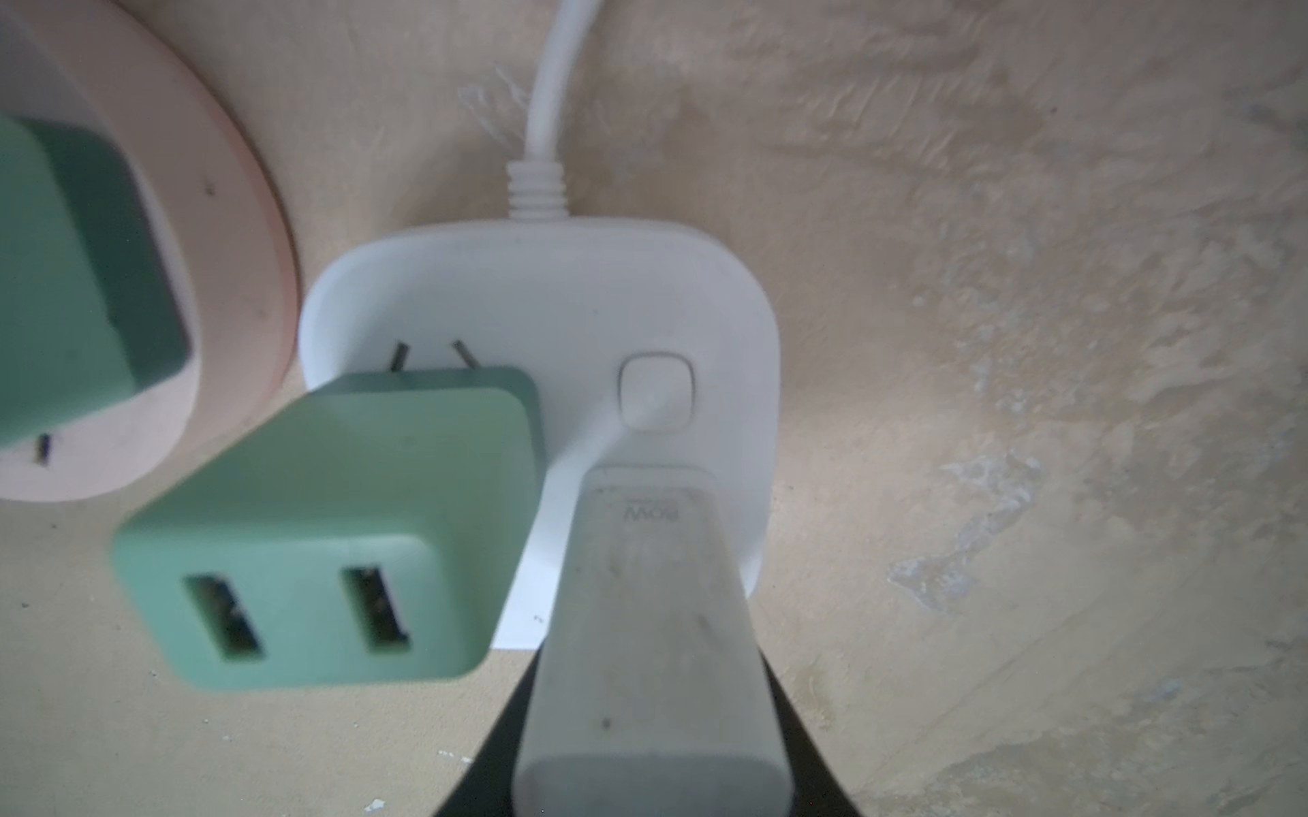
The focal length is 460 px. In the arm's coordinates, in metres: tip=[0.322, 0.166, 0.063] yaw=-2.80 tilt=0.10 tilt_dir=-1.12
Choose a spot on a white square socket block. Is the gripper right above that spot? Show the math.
White square socket block: pixel (567, 304)
Spot straight below the gripper: (643, 515)
Error right in the image ≈ -0.015 m
Error up in the image ≈ 0.066 m
Image right, in the arm's axes = (cos(yaw), sin(yaw)) = (cos(-2.80), sin(-2.80)) = (-0.942, -0.335)
Image up, in the arm's axes = (-sin(yaw), cos(yaw)) = (0.335, -0.942)
Move = error right · image right + error up · image up = -0.015 · (-0.942, -0.335) + 0.066 · (0.335, -0.942) = (0.036, -0.057) m
Target = tip + move = (0.322, 0.166) + (0.036, -0.057) = (0.358, 0.109) m
Length of the move = √(0.036² + (-0.057)²) = 0.067 m
Lined up (within 0.02 m)? 0.067 ≥ 0.02, so no
